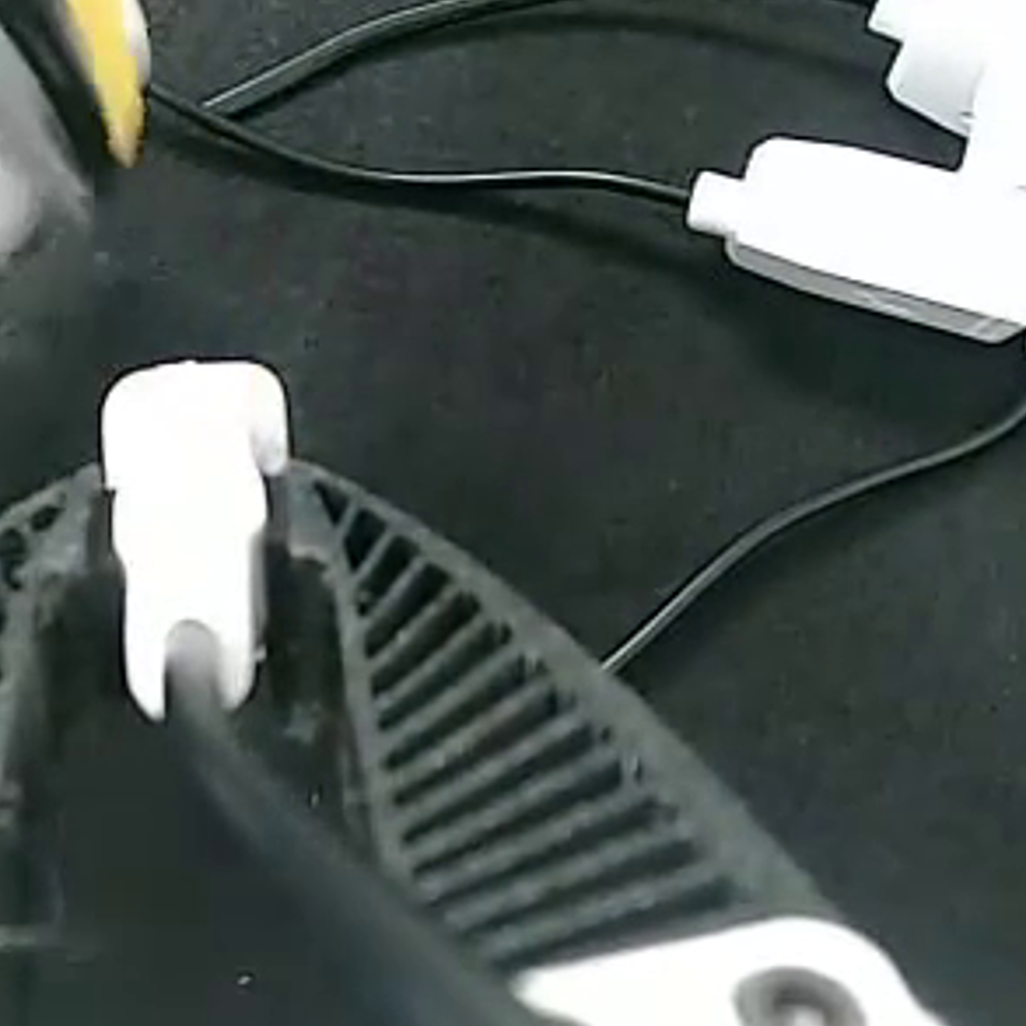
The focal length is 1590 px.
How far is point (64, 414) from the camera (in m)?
0.264
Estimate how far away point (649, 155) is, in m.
0.287
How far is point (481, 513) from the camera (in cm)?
25.4
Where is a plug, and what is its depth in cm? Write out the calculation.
Location: (190, 470)
Edges: (113, 541), (264, 541)
Span in pixels = 264 - 113 = 151 px
True span ~ 1.2 cm
Distance = focal length * true span / span in pixels = 1590 * 1.2 / 151 = 12.6 cm
